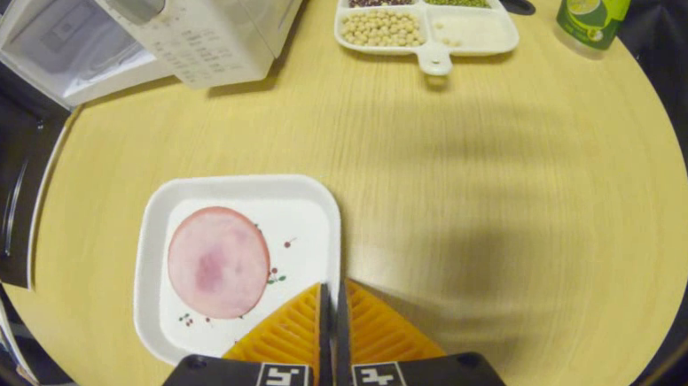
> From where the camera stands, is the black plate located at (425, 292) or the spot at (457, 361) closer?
I can't answer that: there isn't a black plate in the photo.
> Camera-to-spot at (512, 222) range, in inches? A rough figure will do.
6 inches.
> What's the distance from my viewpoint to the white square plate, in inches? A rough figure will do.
6 inches.
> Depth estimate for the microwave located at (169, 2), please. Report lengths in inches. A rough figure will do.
4 inches.
